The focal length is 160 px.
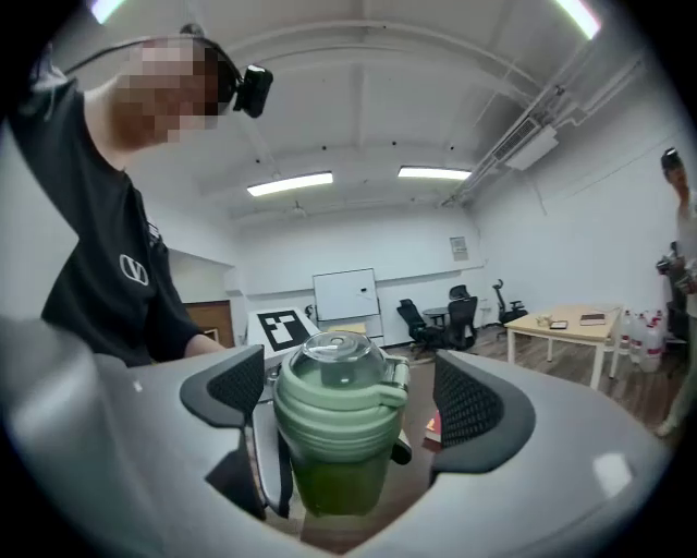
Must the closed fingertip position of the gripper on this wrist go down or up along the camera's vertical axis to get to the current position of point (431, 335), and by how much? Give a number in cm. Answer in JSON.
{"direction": "down", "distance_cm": 104.8}

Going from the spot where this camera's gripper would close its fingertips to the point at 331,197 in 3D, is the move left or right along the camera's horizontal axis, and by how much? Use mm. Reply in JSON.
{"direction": "left", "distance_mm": 315}

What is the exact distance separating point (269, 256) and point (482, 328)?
539.1cm

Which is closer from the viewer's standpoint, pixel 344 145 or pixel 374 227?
pixel 344 145

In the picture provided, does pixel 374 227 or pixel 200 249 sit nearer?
pixel 200 249

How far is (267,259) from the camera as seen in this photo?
11.595 ft

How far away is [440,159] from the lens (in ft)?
8.07

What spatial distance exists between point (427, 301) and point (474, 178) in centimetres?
277.1

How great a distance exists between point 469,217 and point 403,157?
2.51 meters

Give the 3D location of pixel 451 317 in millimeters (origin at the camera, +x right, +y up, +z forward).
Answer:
(1422, -632, 1962)

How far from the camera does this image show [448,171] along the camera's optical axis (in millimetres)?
2009

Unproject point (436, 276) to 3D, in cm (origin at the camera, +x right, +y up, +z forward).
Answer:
(202.9, -11.7, 344.4)

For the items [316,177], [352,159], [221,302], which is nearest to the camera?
[316,177]

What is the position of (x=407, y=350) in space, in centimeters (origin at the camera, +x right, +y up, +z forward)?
(127.1, -164.3, 309.3)

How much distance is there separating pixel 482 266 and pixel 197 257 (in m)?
6.22

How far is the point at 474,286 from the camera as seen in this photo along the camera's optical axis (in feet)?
11.05

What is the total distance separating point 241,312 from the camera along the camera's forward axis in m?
3.40

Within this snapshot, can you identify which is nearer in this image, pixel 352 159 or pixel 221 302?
pixel 352 159

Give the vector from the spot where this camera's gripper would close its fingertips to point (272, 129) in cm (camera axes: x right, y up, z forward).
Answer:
(-99.6, 198.8, 160.3)

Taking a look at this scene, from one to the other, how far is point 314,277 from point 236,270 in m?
1.85

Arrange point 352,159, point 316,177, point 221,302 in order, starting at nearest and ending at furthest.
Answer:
point 316,177, point 352,159, point 221,302

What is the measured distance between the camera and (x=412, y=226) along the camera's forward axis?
355.4 cm

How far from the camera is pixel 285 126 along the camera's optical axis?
1721mm

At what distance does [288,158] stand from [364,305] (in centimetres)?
297.7

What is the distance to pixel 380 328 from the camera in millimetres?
3297

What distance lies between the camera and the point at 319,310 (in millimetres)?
3232

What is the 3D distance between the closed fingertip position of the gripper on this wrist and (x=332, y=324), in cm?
334.5
